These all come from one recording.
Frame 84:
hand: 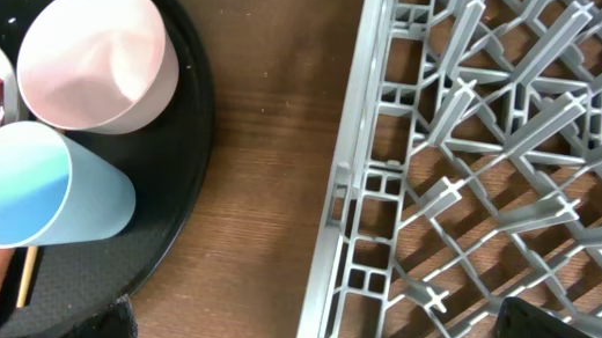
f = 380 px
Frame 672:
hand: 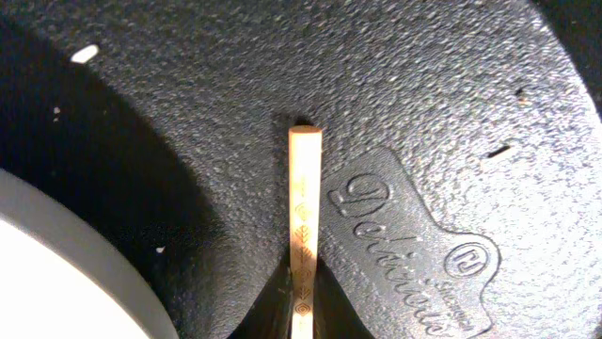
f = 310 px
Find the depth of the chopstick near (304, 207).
Approx. 8.1 cm

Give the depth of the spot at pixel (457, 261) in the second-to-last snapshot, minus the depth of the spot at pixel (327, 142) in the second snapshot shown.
16.5 cm

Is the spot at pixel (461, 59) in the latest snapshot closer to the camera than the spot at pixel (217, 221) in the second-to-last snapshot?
Yep

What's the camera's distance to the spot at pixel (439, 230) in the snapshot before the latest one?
Approx. 24.3 cm

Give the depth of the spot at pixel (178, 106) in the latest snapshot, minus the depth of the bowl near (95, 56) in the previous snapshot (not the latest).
-25.1 cm

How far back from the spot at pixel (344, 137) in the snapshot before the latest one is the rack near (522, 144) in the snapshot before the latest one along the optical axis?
Approx. 4.6 cm

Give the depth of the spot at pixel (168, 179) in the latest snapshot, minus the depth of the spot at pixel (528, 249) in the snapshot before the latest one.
-15.0 cm

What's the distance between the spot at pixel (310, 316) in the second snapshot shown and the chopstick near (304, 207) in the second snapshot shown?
Approx. 3.9 cm

